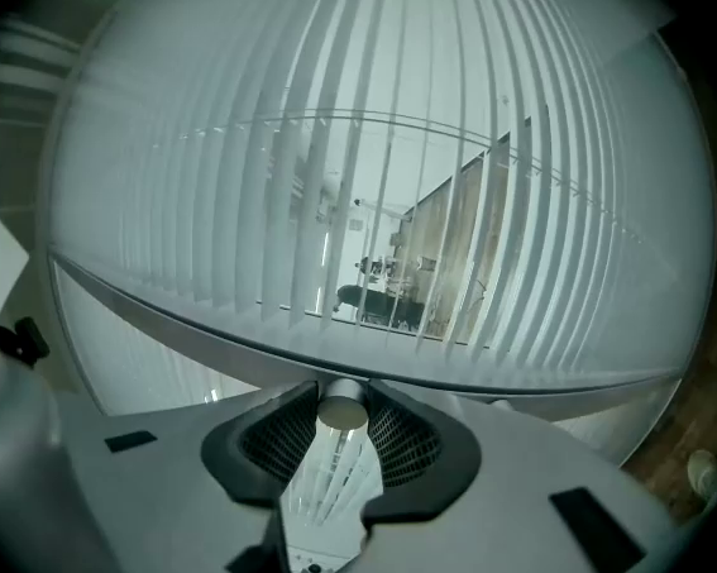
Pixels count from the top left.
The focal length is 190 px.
<question>Guess how far pixel (345, 416) is from the lens.
(A) 14.9 cm
(B) 22.0 cm
(C) 10.0 cm
(D) 32.5 cm</question>
<answer>(C)</answer>
<question>Depth reading at pixel (410, 443)?
(A) 7.0 cm
(B) 11.9 cm
(C) 20.3 cm
(D) 34.6 cm</question>
<answer>(A)</answer>
<question>What's the depth of the knob at (343, 409) in this frame?
(A) 15.2 cm
(B) 9.9 cm</question>
<answer>(B)</answer>
<question>Give the depth of pixel (371, 387) relative to the camera.
(A) 26.2 cm
(B) 9.9 cm
(C) 16.1 cm
(D) 6.1 cm</question>
<answer>(B)</answer>
